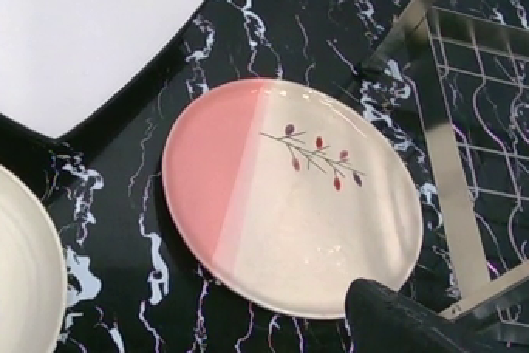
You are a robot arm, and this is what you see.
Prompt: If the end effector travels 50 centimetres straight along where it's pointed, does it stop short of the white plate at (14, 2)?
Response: no

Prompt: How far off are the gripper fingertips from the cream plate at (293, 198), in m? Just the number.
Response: 0.324

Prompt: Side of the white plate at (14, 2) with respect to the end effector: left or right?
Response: left

